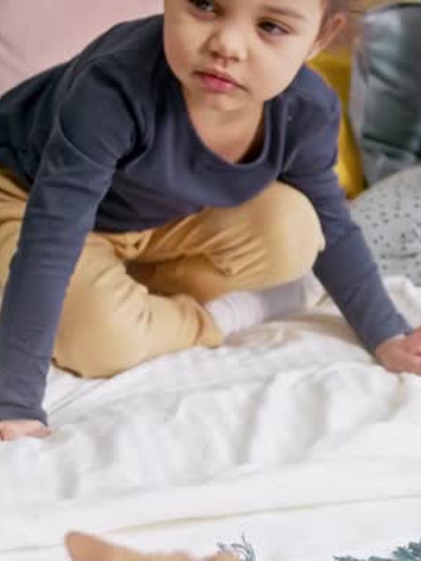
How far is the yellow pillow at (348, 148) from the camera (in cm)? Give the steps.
Edge pixels: (333, 49), (350, 198)
Physical size ≈ 20.0 cm
Apparent size = sqrt((350 - 333)^2 + (198 - 49)^2) = 150 px
Focal length ≈ 1170 px
Depth = focal length * physical size / apparent size = 1170 * 20.0 / 150 = 156.0 cm
